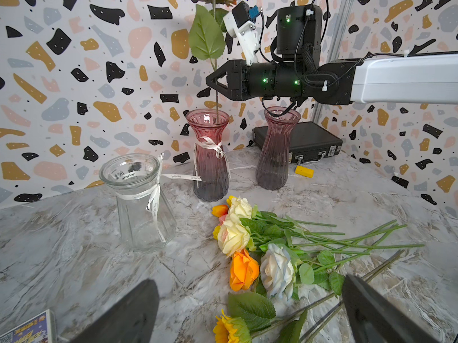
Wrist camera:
Input: Pulling the printed card box at (23,329) to centre it in the picture: is the leading edge its right or left side?
Output: right
Input: Someone directly in front of the camera, looking back at it, wants to face the printed card box at (23,329). Should they turn right or left?
Output: right
